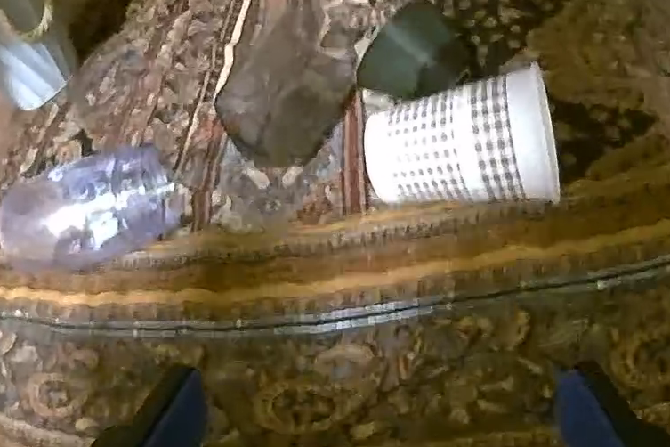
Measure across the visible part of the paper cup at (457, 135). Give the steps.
Actual size ≈ 5.8 cm
Edge pixels: (450, 89), (468, 202)
Size in the image = sqrt((468 - 450)^2 + (202 - 89)^2) = 114 px
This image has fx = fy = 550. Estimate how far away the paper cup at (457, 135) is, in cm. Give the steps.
Depth = focal length * actual size / size in the image = 550 * 5.8 / 114 = 28.0 cm
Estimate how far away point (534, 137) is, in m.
0.244
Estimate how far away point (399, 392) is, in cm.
24.8
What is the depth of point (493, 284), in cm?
27.0
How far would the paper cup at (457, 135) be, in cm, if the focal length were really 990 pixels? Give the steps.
Depth = focal length * actual size / size in the image = 990 * 5.8 / 114 = 50.4 cm
